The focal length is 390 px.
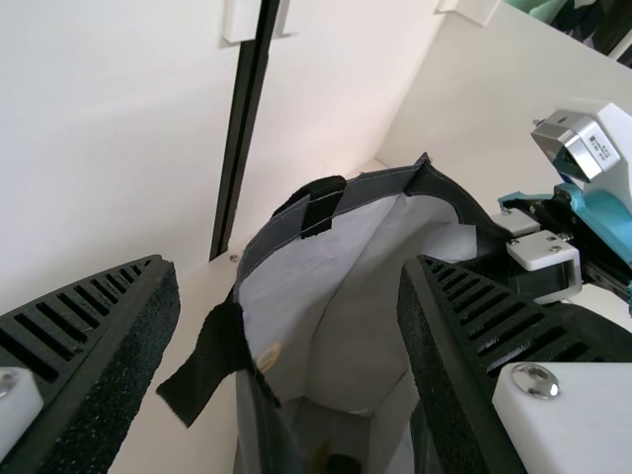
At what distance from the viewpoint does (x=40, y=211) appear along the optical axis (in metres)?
0.318

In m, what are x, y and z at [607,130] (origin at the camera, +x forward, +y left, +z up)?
(0.243, -0.186, 0.064)

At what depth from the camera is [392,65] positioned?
2.201 feet

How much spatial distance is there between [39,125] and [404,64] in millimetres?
610

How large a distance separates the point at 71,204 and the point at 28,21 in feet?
0.513

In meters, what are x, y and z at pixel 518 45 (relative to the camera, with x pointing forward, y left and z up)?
(0.653, -0.347, 0.317)

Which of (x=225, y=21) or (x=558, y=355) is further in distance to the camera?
(x=225, y=21)

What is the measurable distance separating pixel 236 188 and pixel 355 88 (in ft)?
0.848

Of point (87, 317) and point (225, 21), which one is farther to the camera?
point (225, 21)

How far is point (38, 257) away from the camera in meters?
0.348

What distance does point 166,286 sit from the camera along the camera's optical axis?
0.111 meters

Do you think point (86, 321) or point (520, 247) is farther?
point (520, 247)

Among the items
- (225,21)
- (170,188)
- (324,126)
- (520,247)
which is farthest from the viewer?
(324,126)

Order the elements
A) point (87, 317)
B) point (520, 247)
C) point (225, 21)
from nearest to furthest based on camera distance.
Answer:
point (87, 317) < point (520, 247) < point (225, 21)

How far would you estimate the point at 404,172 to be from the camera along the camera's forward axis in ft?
0.838

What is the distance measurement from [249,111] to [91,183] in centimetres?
18.7

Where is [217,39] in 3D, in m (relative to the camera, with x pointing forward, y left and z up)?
(0.340, 0.087, 0.171)

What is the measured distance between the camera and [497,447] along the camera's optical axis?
61 mm

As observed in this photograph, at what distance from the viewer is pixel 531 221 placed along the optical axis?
294 millimetres

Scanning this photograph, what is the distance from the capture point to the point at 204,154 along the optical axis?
43.2cm

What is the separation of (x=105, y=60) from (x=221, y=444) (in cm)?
41.7

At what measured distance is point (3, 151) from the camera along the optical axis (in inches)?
10.35

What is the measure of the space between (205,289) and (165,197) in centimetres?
19.2
